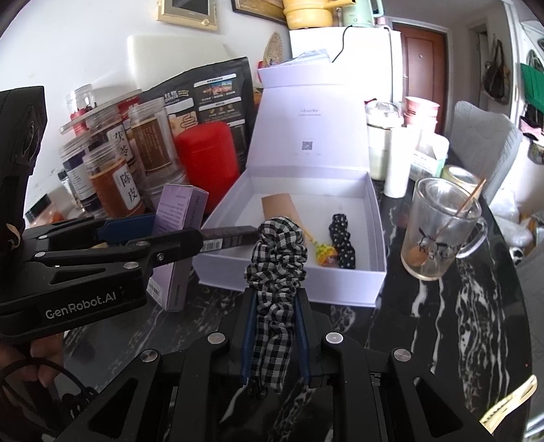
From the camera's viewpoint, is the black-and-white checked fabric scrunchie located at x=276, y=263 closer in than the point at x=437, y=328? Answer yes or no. Yes
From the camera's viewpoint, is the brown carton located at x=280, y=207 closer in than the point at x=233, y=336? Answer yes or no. No
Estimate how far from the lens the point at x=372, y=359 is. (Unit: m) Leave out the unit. 0.063
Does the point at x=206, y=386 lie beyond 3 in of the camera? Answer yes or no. No
